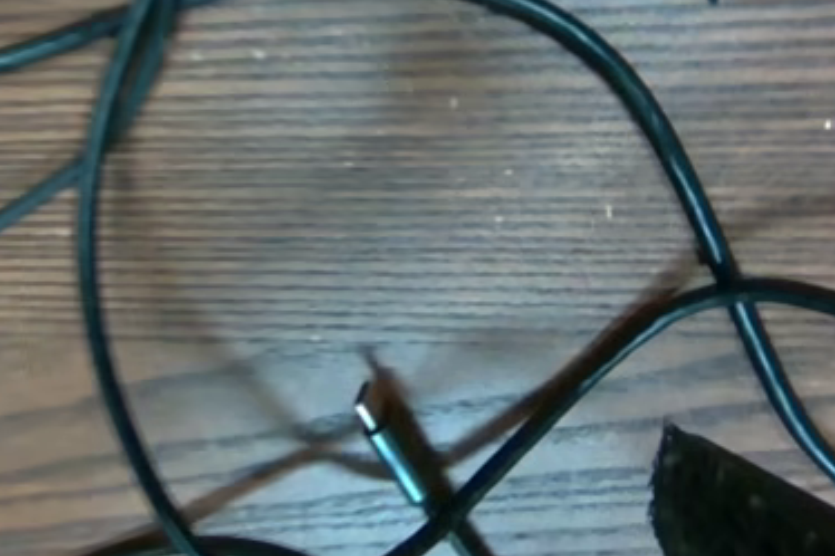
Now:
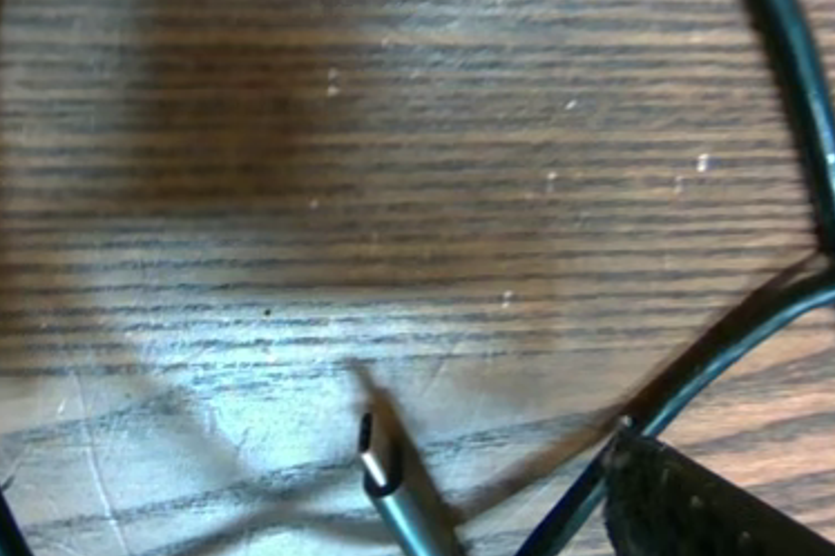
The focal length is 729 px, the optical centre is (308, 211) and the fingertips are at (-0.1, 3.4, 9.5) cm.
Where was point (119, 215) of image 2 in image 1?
[219, 239]
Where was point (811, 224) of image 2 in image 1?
[696, 257]
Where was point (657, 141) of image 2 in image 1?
[573, 197]
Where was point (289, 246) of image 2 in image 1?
[326, 262]
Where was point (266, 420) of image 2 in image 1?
[314, 381]
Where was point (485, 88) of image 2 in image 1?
[449, 162]
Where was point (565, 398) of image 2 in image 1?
[522, 378]
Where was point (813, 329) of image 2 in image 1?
[715, 337]
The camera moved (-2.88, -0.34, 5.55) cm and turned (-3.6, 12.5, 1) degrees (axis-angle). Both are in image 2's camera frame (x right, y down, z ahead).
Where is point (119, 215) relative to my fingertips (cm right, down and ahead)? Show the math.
In image 1: (219, 239)
Lens distortion: small
With the camera's turn undone = (219, 239) rotated by (3.6, -12.5, -1) degrees = (51, 196)
Disparity in x = 51 - 119 = -68 px
Pixels from centre = 51 - 308 = -257 px
Depth = (focal length * move right - pixels from centre * move ahead) / disparity = (729 * (-2.88) - (-257) * 5.55) / (-68) = (-2099.52 - (-1426.35)) / (-68) = -673.17 / (-68) = 9.9 cm
Right of the camera = (x - centre x) * depth / focal length = (119 - 308) * 9.9 / 729 = -2.6 cm
Down from the camera = (y - centre y) * depth / focal length = (215 - 211) * 9.9 / 729 = 0.1 cm
From the fingertips = (right, down, depth) - fingertips = (-2.6, 0.1, 9.9) - (-0.1, 3.4, 9.5) = (-2.5, -3.3, 0.4) cm
Would closing now pinch that exact spot? no
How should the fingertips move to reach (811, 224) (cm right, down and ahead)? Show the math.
In image 1: (696, 257)
Lens distortion: small
With the camera's turn undone = (696, 257) rotated by (3.6, -12.5, -1) degrees = (510, 204)
Disparity in x = 510 - 811 = -301 px
Pixels from centre = 510 - 308 = 202 px
Depth = (focal length * move right - pixels from centre * move ahead) / disparity = (729 * (-2.88) - 202 * 5.55) / (-301) = (-2099.52 - 1121.1) / (-301) = -3220.62 / (-301) = 10.7 cm
Right of the camera = (x - centre x) * depth / focal length = (811 - 308) * 10.7 / 729 = 7.4 cm
Down from the camera = (y - centre y) * depth / focal length = (224 - 211) * 10.7 / 729 = 0.2 cm
From the fingertips = (right, down, depth) - fingertips = (7.4, 0.2, 10.7) - (-0.1, 3.4, 9.5) = (7.5, -3.2, 1.2) cm
Would closing now pinch that exact spot? no
